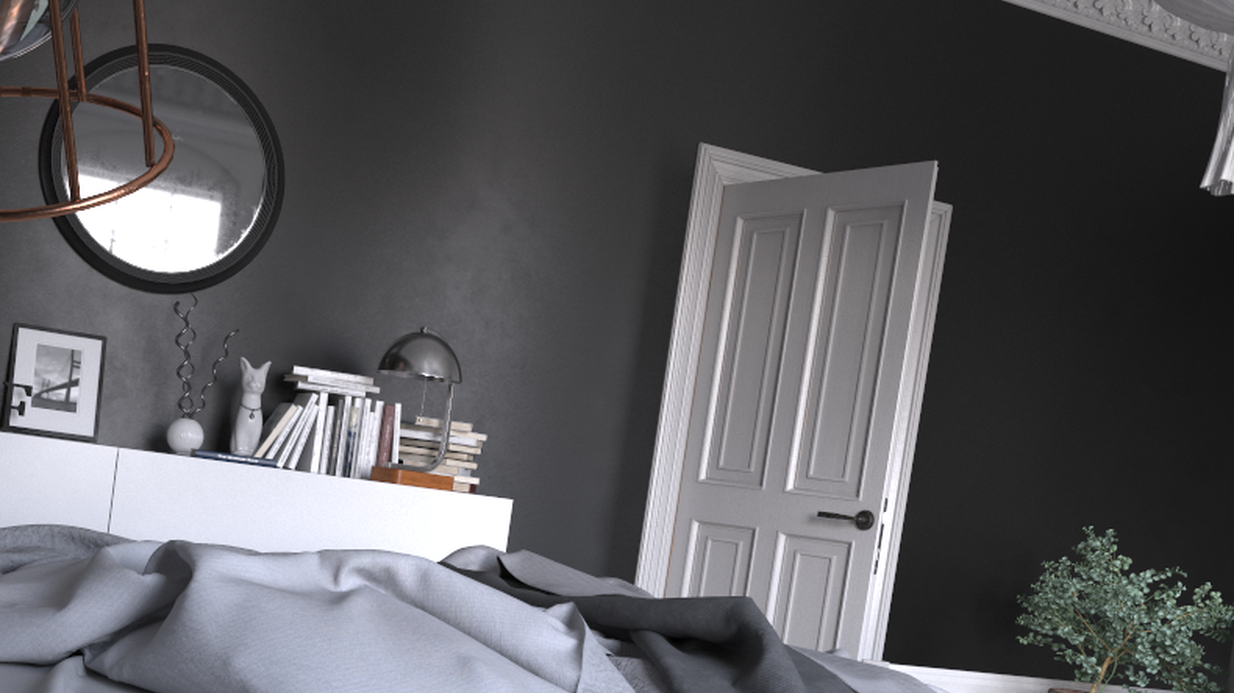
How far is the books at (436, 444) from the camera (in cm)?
551.7
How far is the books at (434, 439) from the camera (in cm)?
552.2
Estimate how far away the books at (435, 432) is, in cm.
553.9
